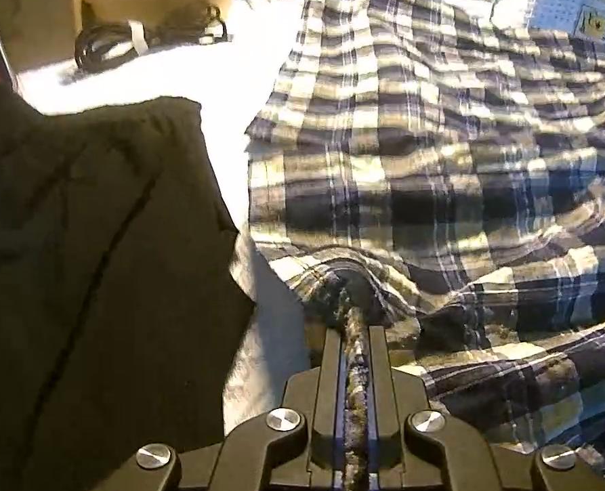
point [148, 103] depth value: 24 cm
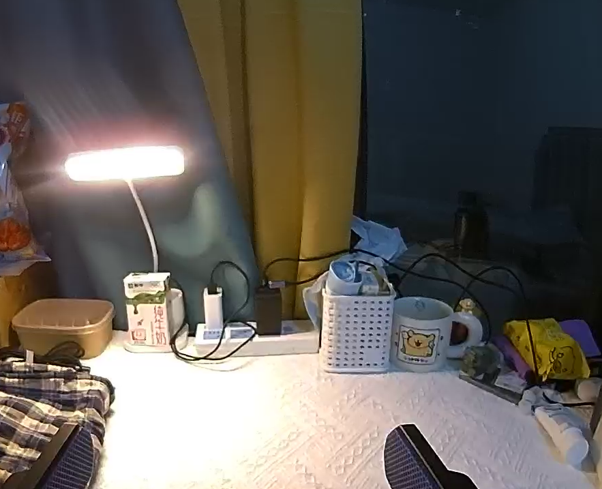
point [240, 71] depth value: 57 cm
